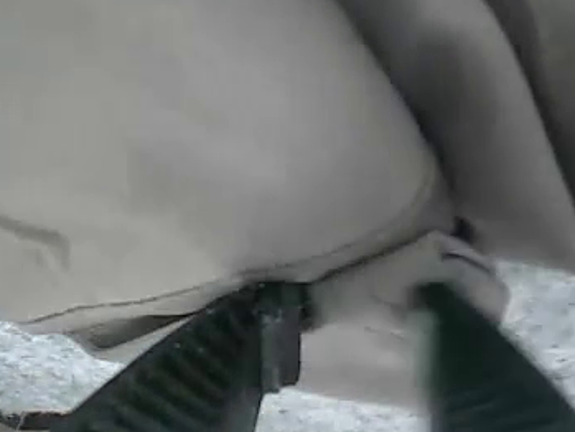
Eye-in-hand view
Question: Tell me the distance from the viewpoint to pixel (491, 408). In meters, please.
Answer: Close to 0.097 m.

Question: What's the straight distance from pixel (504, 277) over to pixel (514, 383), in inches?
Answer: Best guess: 2.4 in.

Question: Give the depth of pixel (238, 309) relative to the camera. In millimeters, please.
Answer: 124 mm or so.

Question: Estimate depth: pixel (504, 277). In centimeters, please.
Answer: Roughly 16.1 cm.

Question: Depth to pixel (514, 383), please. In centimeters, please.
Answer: About 10.2 cm.

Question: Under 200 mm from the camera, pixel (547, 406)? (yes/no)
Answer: Yes

